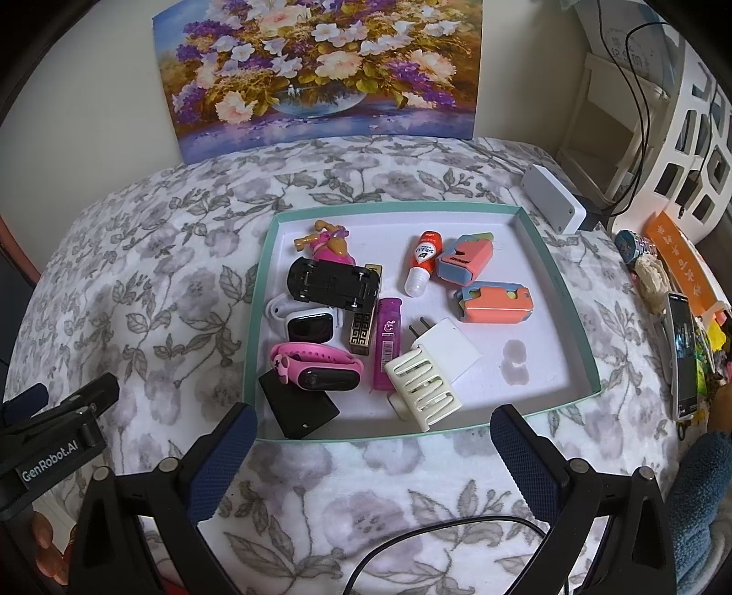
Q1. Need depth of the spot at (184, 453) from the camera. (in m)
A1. Its depth is about 0.190 m.

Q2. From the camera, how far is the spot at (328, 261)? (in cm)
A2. 21.6 cm or so.

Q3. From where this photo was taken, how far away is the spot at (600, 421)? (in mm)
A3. I'd estimate 192 mm.

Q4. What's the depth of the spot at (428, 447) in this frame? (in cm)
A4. It's roughly 19.7 cm from the lens.

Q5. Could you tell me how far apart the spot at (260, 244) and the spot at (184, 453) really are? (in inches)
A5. Looks like 9.4 in.

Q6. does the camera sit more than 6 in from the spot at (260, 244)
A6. yes

